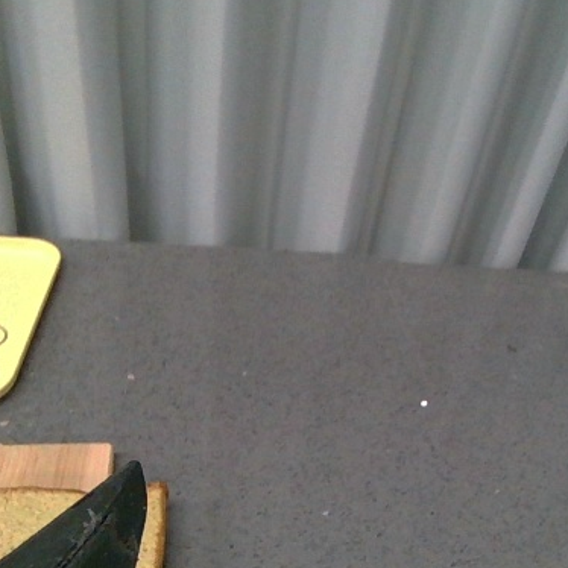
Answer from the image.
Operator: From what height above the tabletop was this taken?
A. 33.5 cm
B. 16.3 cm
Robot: A. 33.5 cm
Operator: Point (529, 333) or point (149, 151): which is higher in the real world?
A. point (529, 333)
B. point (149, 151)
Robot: B. point (149, 151)
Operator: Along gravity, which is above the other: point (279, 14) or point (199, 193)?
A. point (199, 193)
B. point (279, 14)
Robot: B. point (279, 14)
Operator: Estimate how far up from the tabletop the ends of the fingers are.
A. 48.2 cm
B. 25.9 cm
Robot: B. 25.9 cm
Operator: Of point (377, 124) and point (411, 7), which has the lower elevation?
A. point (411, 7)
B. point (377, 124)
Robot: B. point (377, 124)
